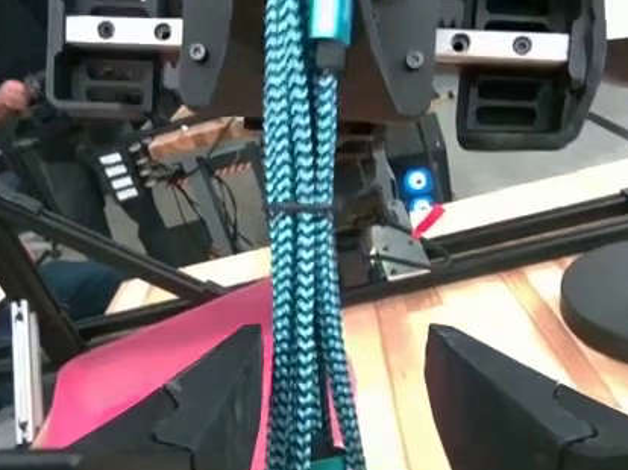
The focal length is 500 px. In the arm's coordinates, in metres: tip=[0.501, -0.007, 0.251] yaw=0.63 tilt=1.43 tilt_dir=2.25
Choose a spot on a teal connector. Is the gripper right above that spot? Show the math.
Teal connector: pixel (328, 18)
Where the gripper would land: (353, 349)
Offset right in the image ≈ 0.014 m (measured in the arm's xy plane; from this camera angle, the point appears left of the landing spot)
Offset up in the image ≈ 0.024 m
Image right, in the arm's axes = (cos(yaw), sin(yaw)) = (cos(0.63), sin(0.63)) = (0.808, 0.589)
Image up, in the arm's axes = (-sin(yaw), cos(yaw)) = (-0.589, 0.808)
Move = offset right × image right + offset up × image up = 0.014 × (0.808, 0.589) + 0.024 × (-0.589, 0.808) = (-0.003, 0.028) m
New position = tip + move = (0.501, -0.007) + (-0.003, 0.028) = (0.498, 0.021) m
Distance to move = √((-0.003)² + 0.028²) = 0.028 m
Lined up (within 0.02 m)? 0.028 ≥ 0.02, so no
